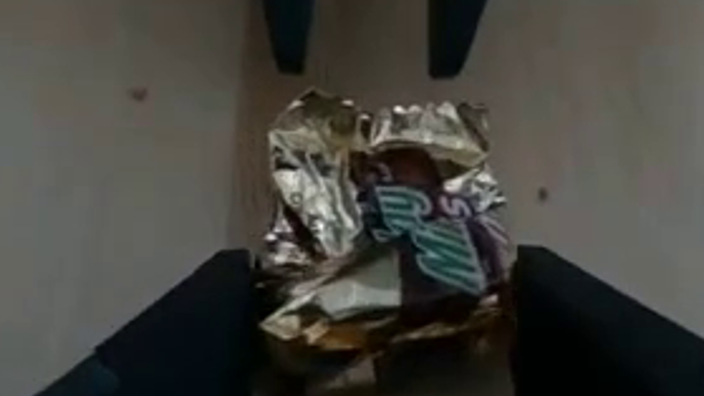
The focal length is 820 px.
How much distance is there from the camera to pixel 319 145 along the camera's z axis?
10.7 centimetres

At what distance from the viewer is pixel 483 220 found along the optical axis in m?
0.104

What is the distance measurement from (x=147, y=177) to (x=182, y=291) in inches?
1.36

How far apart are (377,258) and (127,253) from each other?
37mm

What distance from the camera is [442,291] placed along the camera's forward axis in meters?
0.098

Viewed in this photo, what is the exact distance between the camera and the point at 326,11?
0.461 ft

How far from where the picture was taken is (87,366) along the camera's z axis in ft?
0.236

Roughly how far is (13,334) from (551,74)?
0.304ft

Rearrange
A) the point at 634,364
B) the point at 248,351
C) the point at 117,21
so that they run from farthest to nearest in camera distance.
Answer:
the point at 117,21 > the point at 248,351 > the point at 634,364

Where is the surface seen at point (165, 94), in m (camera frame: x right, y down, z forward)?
(-0.030, -0.016, 0.127)

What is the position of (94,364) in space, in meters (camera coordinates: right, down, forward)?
(-0.023, 0.015, 0.072)

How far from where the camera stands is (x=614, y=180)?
129 millimetres

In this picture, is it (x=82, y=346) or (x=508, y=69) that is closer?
(x=82, y=346)

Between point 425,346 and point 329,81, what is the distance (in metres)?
0.048

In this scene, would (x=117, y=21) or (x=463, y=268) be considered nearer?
(x=463, y=268)

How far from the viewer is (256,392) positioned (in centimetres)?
10.6

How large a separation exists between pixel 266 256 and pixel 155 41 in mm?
50

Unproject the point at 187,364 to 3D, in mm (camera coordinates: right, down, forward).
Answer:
(-15, 15, 73)

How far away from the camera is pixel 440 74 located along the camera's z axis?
0.383 feet

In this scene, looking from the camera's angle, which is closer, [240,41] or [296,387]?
[296,387]

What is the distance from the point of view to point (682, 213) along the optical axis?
0.128 meters

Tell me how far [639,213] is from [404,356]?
1.74 inches

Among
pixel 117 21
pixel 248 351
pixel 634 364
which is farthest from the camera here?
pixel 117 21
